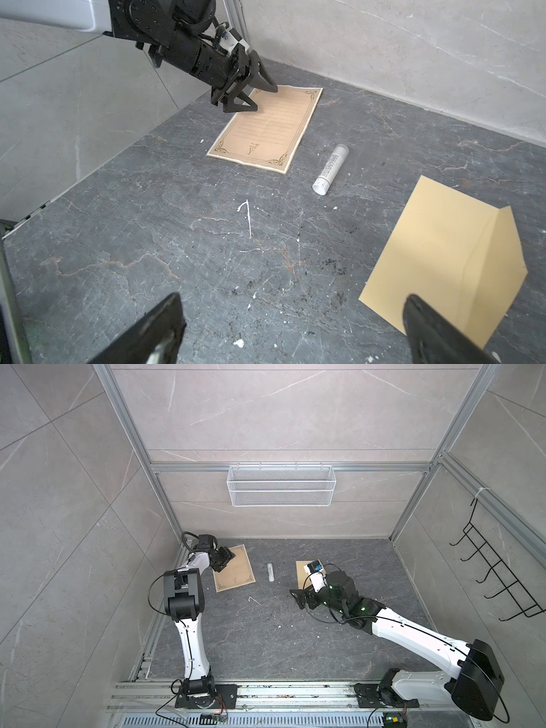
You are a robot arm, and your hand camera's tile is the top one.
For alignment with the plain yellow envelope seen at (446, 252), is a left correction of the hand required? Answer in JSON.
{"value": false}
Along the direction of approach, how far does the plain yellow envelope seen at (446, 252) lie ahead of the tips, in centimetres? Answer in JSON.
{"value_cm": 16.1}
